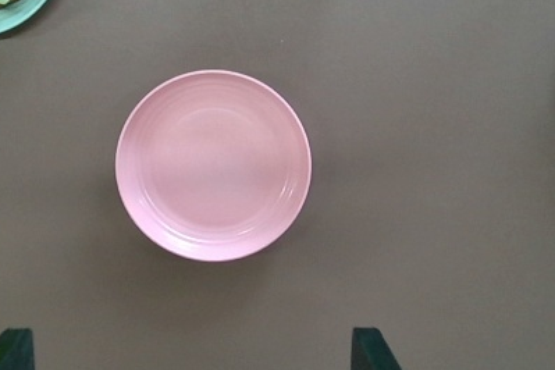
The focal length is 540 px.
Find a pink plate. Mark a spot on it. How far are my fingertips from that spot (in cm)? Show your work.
Where the fingertips would meet: pixel (194, 340), depth ≈ 16.4 cm
Pink plate: pixel (213, 155), depth ≈ 56.8 cm
Ahead = object depth - fingertip depth = 56.8 - 16.4 = 40.4 cm
Right of the fingertips ≈ -0.5 cm
Down from the fingertips ≈ -4.3 cm
Distance = sqrt(ahead^2 + right^2 + down^2) = sqrt(40.4^2 + (-0.5)^2 + (-4.3)^2) = 40.6 cm
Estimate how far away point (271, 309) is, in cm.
59.2
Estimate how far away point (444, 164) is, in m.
0.568
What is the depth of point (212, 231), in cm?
57.6
